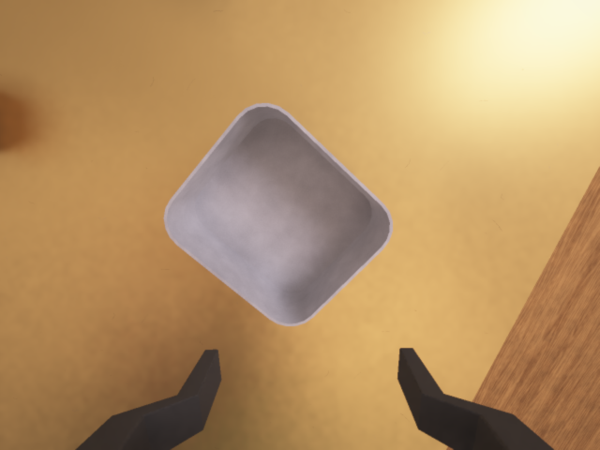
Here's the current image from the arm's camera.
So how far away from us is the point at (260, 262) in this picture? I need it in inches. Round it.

12 inches.

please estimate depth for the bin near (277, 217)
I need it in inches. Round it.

11 inches.

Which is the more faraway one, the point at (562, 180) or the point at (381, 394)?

The point at (381, 394).

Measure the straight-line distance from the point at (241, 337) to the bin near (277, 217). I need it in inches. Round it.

6 inches.

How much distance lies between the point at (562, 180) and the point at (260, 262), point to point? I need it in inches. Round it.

12 inches.

